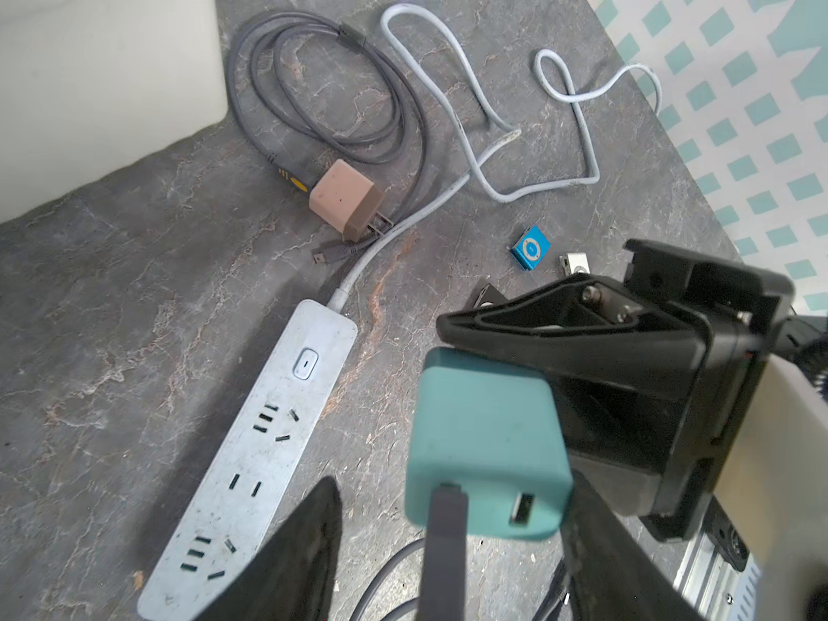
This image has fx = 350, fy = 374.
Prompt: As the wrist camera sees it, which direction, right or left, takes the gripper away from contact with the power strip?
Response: Right

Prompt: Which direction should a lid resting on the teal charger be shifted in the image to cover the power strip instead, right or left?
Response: Left

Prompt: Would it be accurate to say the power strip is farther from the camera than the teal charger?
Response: Yes

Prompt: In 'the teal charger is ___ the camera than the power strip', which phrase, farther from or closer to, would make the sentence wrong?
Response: Farther from

